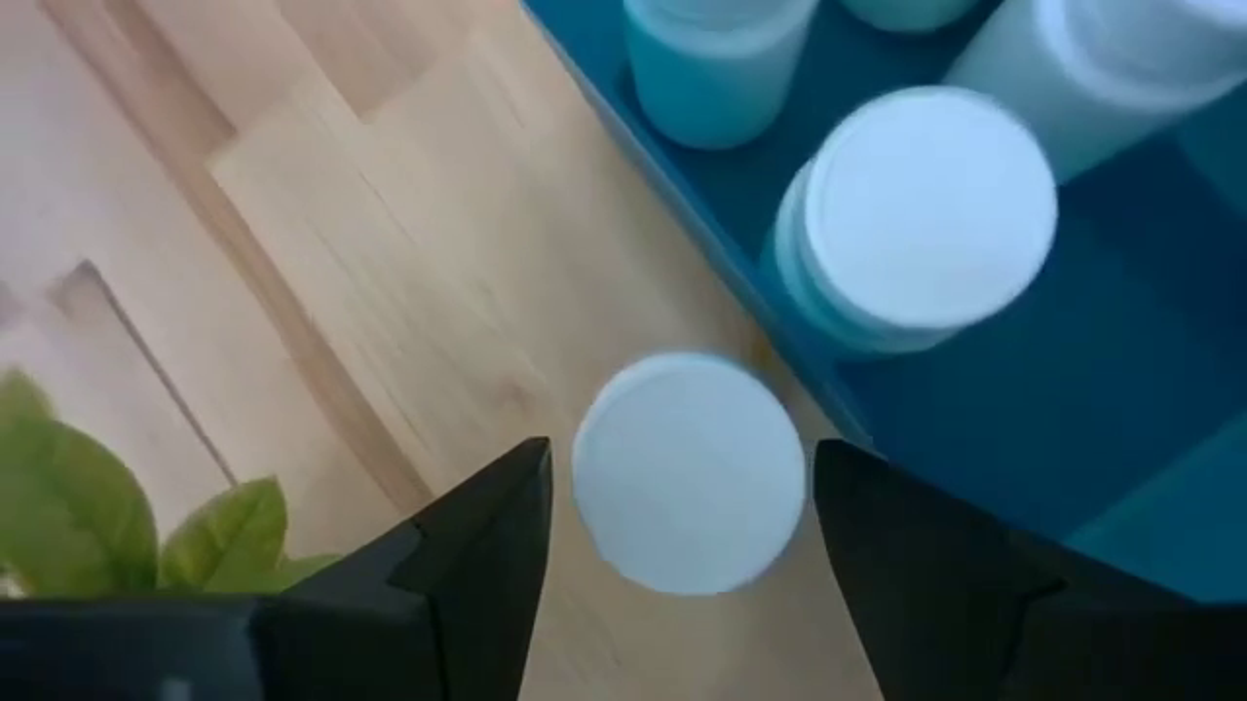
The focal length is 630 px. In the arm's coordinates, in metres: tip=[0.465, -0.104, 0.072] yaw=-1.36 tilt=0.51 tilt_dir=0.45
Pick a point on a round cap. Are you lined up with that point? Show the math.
Round cap: at (593, 478)
Where the gripper would land: (687, 466)
Error right in the picture ≈ -0.014 m
Error up in the picture ≈ -0.001 m
Picture right, in the arm's axes = (cos(yaw), sin(yaw)) = (cos(-1.36), sin(-1.36)) = (0.209, -0.978)
Picture up, in the arm's axes = (-sin(yaw), cos(yaw)) = (0.978, 0.209)
Move = error right × picture right + error up × picture up = -0.014 × (0.209, -0.978) + (-0.001) × (0.978, 0.209) = (-0.004, 0.013) m
New position = tip + move = (0.465, -0.104) + (-0.004, 0.013) = (0.461, -0.091) m
Distance to move = √((-0.004)² + 0.013²) = 0.014 m
Lined up (within 0.02 m)? 0.014 < 0.02, so yes
